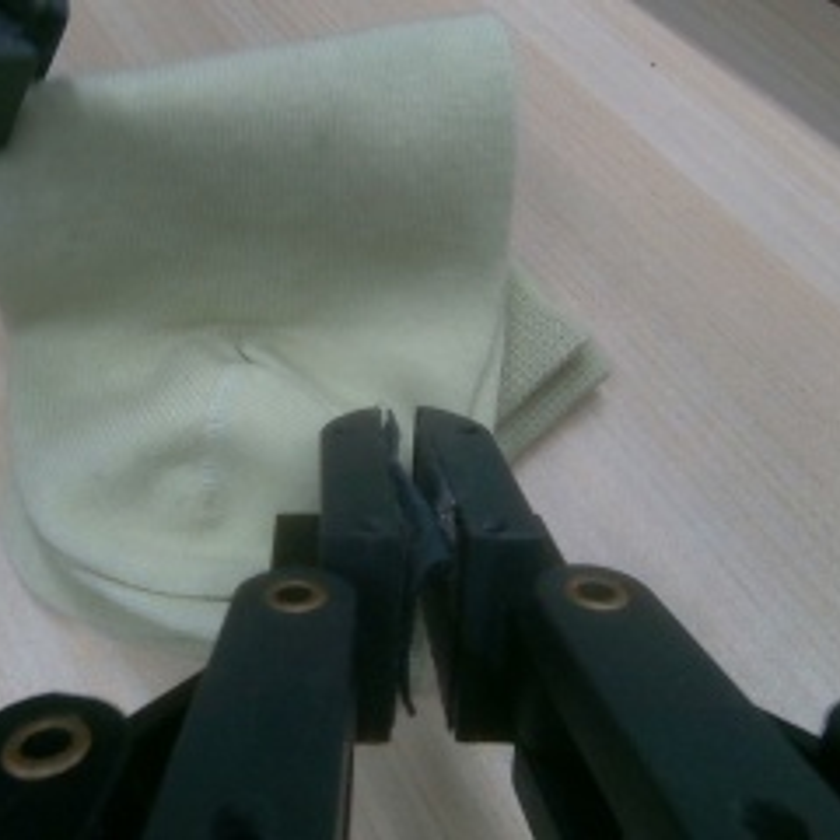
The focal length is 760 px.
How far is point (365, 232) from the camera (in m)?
0.115
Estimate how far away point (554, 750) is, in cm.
6.4
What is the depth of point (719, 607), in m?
0.114
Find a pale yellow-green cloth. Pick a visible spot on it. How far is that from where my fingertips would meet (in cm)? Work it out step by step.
Where the fingertips would meet: at (388, 464), depth ~ 11.2 cm
Pale yellow-green cloth: at (239, 208), depth ~ 11.2 cm
Forward = object depth - fingertip depth = 11.2 - 11.2 = 0.0 cm
Right of the fingertips ~ -2.2 cm
Down from the fingertips ~ -3.8 cm
Total distance = sqrt(forward**2 + right**2 + down**2) = sqrt(0.0**2 + (-2.2)**2 + (-3.8)**2) = 4.4 cm
